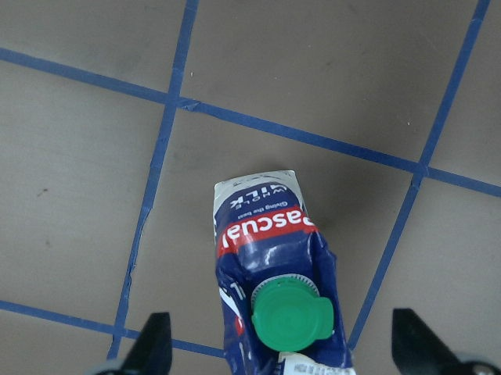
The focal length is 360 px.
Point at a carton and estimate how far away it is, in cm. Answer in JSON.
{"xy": [266, 233], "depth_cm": 17.2}
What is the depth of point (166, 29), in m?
0.300
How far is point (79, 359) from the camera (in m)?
0.375
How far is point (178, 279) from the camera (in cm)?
35.7
